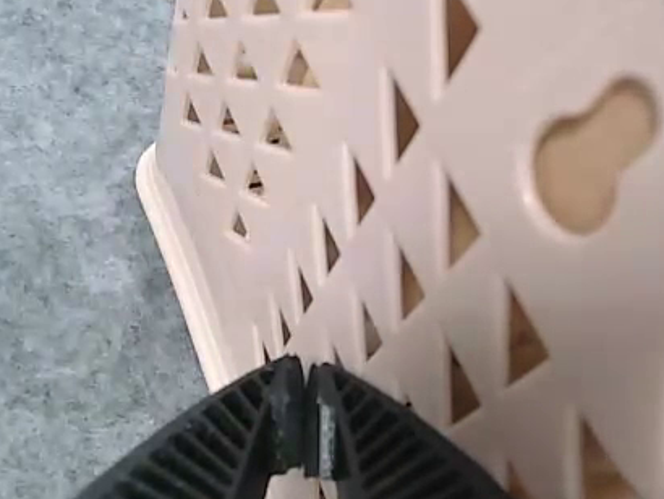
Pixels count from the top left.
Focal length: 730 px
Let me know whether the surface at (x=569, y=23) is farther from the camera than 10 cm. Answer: Nope.
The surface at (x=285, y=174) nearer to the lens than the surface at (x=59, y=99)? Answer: Yep.
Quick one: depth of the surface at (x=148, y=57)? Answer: About 24.2 cm.
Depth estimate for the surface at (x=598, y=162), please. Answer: About 7.3 cm.
